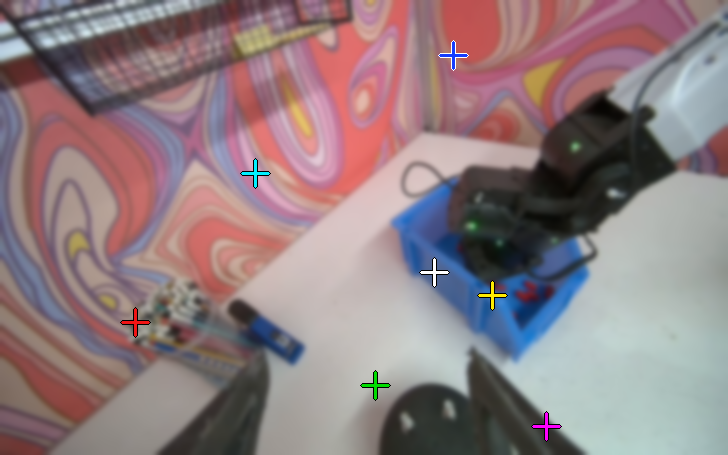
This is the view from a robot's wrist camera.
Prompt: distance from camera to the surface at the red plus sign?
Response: Roughly 30.0 cm

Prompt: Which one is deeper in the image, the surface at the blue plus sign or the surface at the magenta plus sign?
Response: The surface at the blue plus sign

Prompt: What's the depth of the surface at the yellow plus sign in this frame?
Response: Roughly 30.4 cm

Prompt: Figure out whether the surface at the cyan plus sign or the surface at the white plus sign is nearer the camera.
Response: The surface at the white plus sign

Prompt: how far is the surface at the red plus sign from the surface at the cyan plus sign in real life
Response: Roughly 33.7 cm

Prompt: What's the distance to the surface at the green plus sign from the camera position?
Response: Roughly 36.8 cm

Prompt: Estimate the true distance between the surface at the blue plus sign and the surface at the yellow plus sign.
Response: Roughly 70.9 cm

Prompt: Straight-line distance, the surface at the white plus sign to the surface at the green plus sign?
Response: Roughly 18.2 cm

